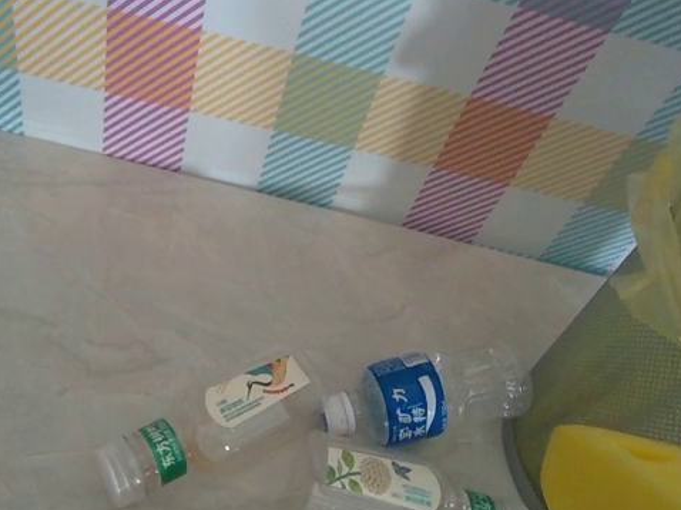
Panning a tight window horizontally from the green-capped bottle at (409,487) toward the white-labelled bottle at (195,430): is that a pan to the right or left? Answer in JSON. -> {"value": "left"}
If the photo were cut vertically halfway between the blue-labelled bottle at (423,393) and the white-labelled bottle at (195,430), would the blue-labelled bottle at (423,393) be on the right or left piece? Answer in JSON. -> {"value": "right"}
